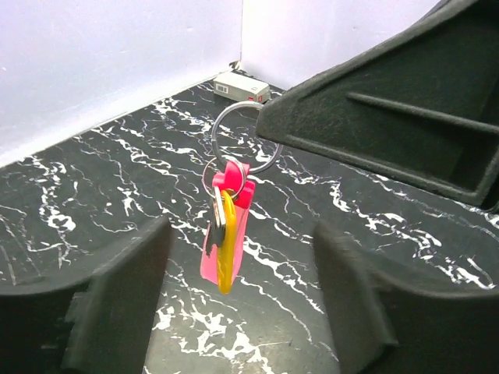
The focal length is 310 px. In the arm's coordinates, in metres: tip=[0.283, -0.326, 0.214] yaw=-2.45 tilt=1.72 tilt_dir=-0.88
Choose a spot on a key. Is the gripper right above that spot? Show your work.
Key: pixel (225, 257)
Spot straight below the gripper: (240, 227)
Gap right in the picture ≈ -0.006 m
Gap up in the picture ≈ -0.023 m
Picture right, in the arm's axes = (cos(yaw), sin(yaw)) = (cos(-2.45), sin(-2.45)) = (-0.770, -0.638)
Picture up, in the arm's axes = (-sin(yaw), cos(yaw)) = (0.638, -0.770)
Move = gap right × picture right + gap up × picture up = -0.006 × (-0.770, -0.638) + (-0.023) × (0.638, -0.770) = (-0.010, 0.022) m
Target = tip + move = (0.283, -0.326) + (-0.010, 0.022) = (0.273, -0.304) m
Length of the move = √((-0.010)² + 0.022²) = 0.024 m
Lined up (within 0.02 m)? 0.024 ≥ 0.02, so no
